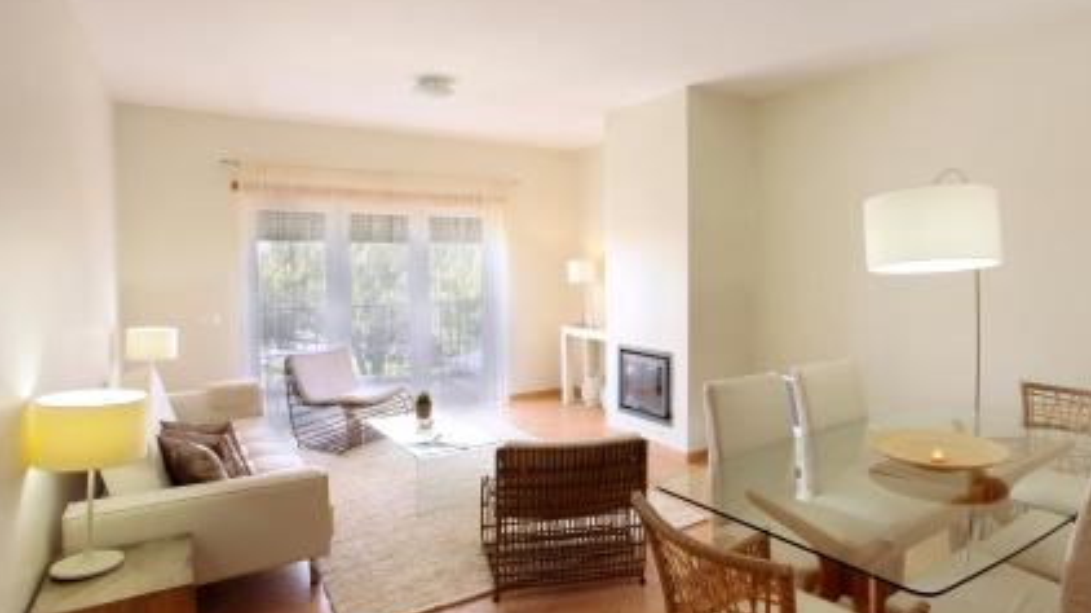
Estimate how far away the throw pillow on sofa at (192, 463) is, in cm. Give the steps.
Opposite edges: (162, 462), (223, 462)
True span ~ 24.0 cm
Span in pixels = 223 - 162 = 61 px
Focal length ~ 650 px
Distance = focal length * true span / span in pixels = 650 * 24.0 / 61 = 255.7 cm
